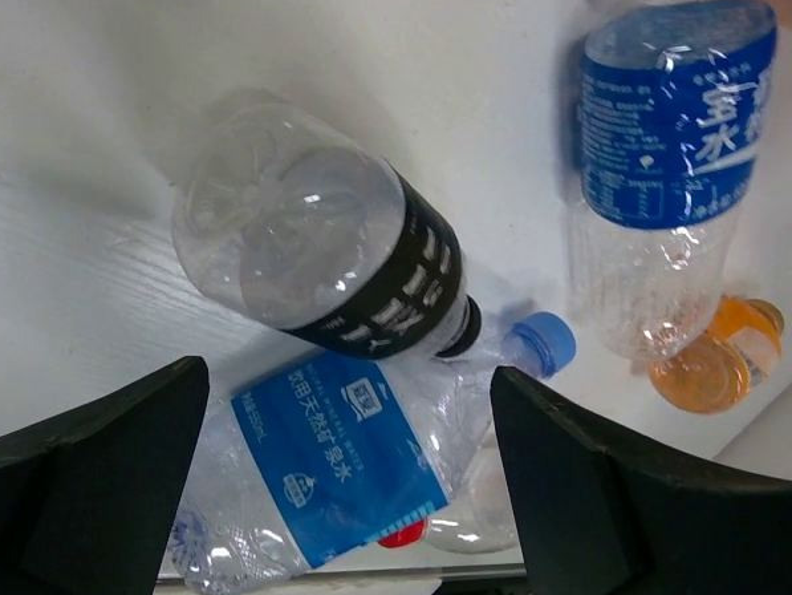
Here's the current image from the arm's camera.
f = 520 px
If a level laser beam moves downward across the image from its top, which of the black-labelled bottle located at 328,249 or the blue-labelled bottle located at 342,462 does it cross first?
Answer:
The black-labelled bottle.
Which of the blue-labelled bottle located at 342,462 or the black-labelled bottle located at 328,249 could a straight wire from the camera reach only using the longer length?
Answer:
The blue-labelled bottle.
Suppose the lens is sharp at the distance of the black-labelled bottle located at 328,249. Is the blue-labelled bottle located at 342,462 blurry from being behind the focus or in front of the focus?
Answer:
Behind the focus.
